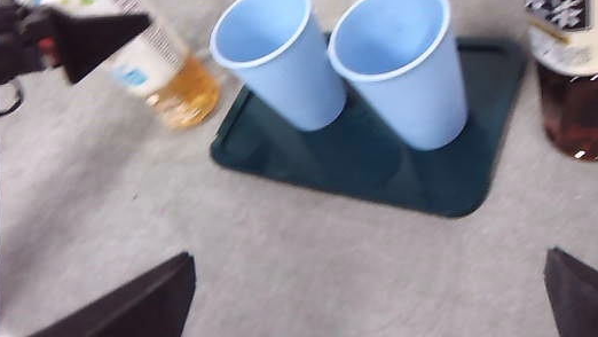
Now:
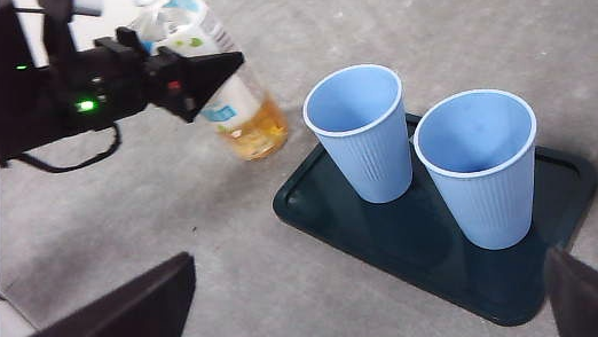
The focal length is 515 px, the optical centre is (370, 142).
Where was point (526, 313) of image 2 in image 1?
[474, 201]
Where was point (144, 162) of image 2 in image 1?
[70, 141]
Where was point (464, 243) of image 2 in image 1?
[408, 151]
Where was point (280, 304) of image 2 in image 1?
[236, 249]
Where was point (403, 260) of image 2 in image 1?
[350, 179]
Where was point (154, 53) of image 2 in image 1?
[32, 16]
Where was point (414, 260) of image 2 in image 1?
[360, 177]
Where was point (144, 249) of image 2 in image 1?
[88, 227]
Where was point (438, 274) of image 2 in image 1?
[385, 185]
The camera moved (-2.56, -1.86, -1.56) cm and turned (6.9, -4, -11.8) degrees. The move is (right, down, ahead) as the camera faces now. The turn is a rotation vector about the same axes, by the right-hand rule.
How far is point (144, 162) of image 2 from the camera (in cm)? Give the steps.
Same point in image 1: (70, 141)
Lens distortion: small
With the camera's turn undone = (70, 141) rotated by (-6.9, 4, 11.8) degrees = (116, 146)
Disparity in x = 116 - 144 = -28 px
Pixels from centre = 116 - 370 = -254 px
Depth = (focal length * move right - pixels from centre * move ahead) / disparity = (515 * (-2.56) - (-254) * (-1.56)) / (-28) = (-1318.4 - 396.24) / (-28) = -1714.64 / (-28) = 61.2 cm
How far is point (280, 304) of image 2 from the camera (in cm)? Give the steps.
Same point in image 1: (236, 249)
Lens distortion: small
With the camera's turn undone = (236, 249) rotated by (-6.9, 4, 11.8) degrees = (245, 286)
Disparity in x = 245 - 280 = -35 px
Pixels from centre = 245 - 370 = -125 px
Depth = (focal length * move right - pixels from centre * move ahead) / disparity = (515 * (-2.56) - (-125) * (-1.56)) / (-35) = (-1318.4 - 195) / (-35) = -1513.4 / (-35) = 43.2 cm
